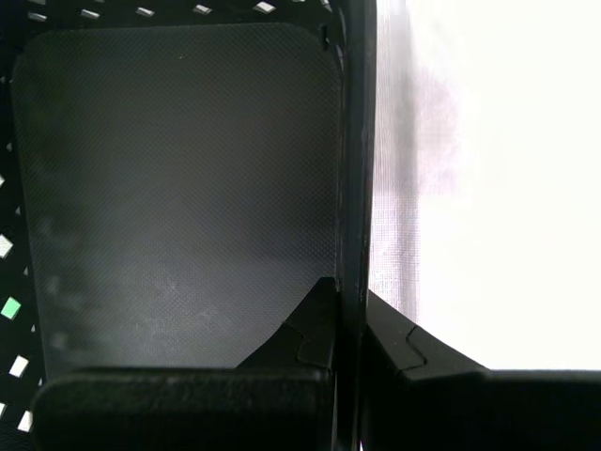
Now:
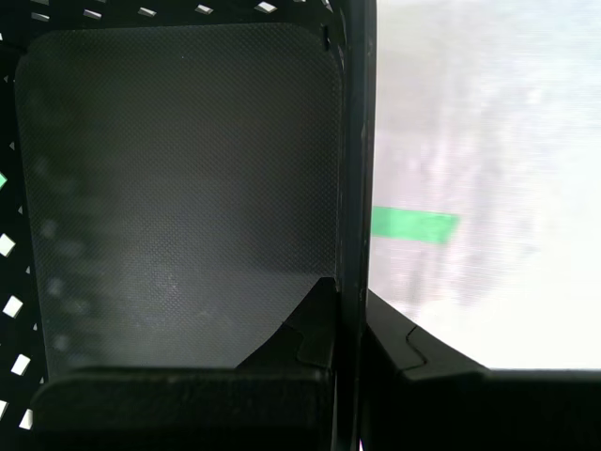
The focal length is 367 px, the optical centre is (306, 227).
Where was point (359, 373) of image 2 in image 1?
on the gripper
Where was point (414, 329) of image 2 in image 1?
on the gripper
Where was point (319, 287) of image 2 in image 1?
on the gripper
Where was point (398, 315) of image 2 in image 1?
on the gripper
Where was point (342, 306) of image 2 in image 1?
on the gripper
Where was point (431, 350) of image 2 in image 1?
on the gripper
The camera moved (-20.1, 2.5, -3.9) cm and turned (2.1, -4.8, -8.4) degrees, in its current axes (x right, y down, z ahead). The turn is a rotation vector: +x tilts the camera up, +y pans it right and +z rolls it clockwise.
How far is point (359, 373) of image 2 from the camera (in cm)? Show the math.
In image 1: it moves with the camera, so can't triangulate
Depth by eye ≈ 7.9 cm
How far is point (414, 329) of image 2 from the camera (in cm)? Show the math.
In image 1: it moves with the camera, so can't triangulate
Depth by eye ≈ 7.3 cm
